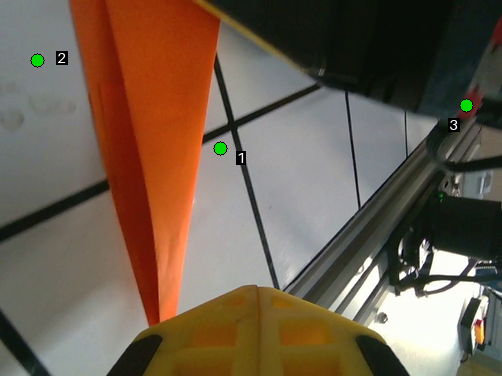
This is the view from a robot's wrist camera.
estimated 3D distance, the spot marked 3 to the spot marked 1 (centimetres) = 9
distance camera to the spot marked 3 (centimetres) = 7
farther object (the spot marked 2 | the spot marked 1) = spot marked 1
